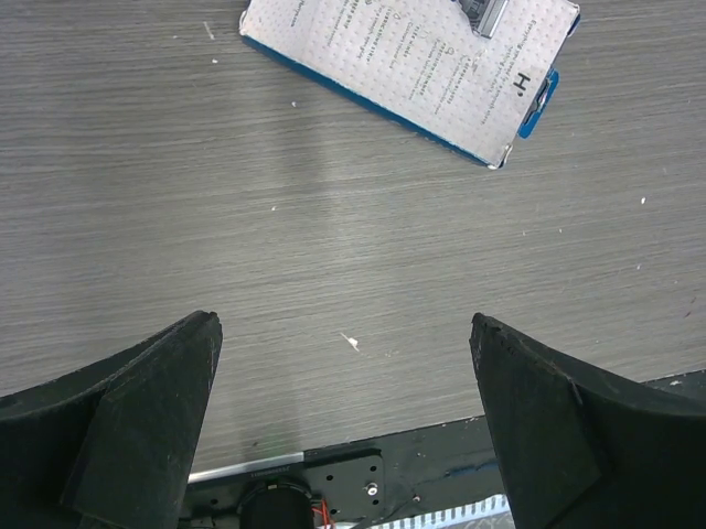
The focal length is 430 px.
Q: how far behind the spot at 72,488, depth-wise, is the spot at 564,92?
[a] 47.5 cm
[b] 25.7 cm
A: b
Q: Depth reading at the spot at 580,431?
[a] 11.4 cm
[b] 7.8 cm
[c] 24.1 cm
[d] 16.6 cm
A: b
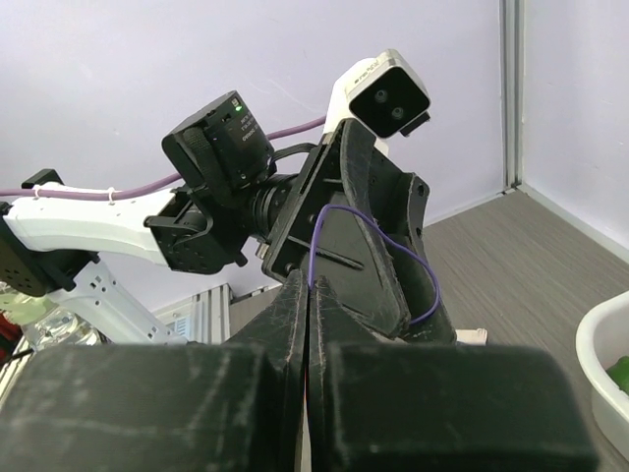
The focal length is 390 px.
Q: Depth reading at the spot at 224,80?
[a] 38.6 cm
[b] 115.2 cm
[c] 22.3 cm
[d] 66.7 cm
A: d
